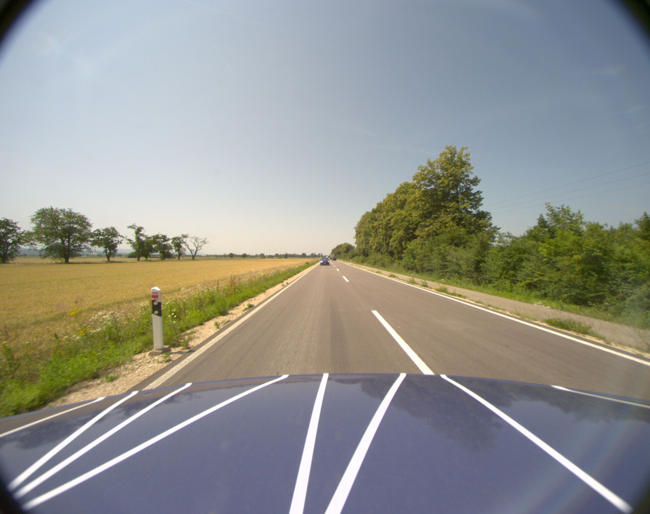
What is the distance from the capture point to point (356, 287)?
40.8 feet

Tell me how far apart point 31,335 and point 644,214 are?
89.9ft

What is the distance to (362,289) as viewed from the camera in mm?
11685

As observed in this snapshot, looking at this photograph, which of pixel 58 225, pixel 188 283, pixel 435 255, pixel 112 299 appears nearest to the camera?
pixel 112 299

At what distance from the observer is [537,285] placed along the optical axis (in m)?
9.98

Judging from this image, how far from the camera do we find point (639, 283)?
7113 mm

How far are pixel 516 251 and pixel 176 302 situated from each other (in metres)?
16.4

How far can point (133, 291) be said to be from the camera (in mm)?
12187

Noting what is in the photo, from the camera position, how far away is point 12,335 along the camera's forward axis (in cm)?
586

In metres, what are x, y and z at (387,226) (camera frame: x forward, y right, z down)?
(37.46, 10.03, -5.42)

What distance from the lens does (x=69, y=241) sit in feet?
213

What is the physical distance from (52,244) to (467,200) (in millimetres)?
91851

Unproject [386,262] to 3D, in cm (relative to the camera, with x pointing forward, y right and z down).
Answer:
(3585, 940, 39)

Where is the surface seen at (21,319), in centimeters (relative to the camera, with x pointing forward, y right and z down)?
(683, -911, 179)

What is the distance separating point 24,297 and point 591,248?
2360 centimetres

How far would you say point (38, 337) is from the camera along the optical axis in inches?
222

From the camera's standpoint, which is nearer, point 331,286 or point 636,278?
point 636,278

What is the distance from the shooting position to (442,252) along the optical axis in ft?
59.7

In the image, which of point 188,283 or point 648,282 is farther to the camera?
point 188,283

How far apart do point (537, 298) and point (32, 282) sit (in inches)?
1204

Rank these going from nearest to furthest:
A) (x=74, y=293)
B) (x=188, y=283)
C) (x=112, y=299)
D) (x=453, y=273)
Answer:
(x=112, y=299)
(x=74, y=293)
(x=188, y=283)
(x=453, y=273)

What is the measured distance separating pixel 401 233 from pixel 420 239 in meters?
4.17

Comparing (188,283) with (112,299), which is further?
(188,283)
